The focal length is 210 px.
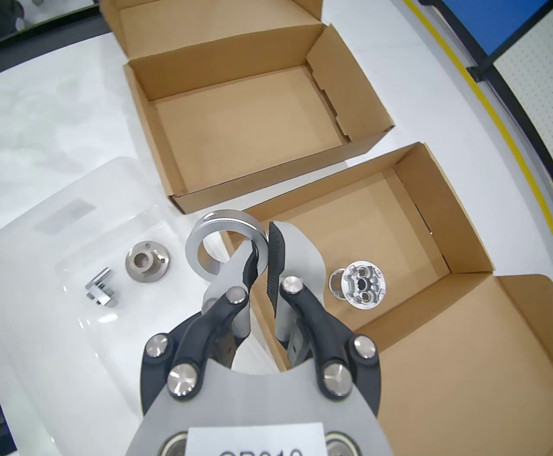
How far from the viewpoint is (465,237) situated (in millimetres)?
287

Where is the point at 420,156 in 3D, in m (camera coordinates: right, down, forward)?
(0.228, -0.106, 0.307)

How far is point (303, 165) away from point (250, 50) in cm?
20.9

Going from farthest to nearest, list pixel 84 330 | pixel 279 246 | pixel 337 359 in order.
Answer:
1. pixel 84 330
2. pixel 279 246
3. pixel 337 359

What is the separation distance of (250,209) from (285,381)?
207mm

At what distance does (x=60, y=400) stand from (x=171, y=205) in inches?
10.86

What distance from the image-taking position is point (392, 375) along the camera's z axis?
0.211 meters

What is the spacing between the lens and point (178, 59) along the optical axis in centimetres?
29.2

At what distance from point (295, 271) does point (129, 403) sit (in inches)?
11.86

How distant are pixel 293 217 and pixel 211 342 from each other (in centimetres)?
25.4

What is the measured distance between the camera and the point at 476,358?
217 millimetres

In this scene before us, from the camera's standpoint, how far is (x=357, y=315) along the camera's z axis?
0.940 feet

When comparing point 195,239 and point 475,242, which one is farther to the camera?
point 475,242

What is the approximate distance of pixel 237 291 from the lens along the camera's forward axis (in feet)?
0.278

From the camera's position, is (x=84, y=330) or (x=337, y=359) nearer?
(x=337, y=359)

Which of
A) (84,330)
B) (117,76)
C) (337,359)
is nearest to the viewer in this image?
(337,359)

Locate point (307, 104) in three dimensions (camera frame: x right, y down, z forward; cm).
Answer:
(6.3, -21.0, 35.4)

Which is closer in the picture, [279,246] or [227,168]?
[279,246]

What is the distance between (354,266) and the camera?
0.259 m

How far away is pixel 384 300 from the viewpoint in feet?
0.969

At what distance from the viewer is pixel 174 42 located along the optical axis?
28.0 cm

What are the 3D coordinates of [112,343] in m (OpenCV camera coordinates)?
(-0.197, 0.144, 0.251)

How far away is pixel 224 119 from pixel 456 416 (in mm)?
478
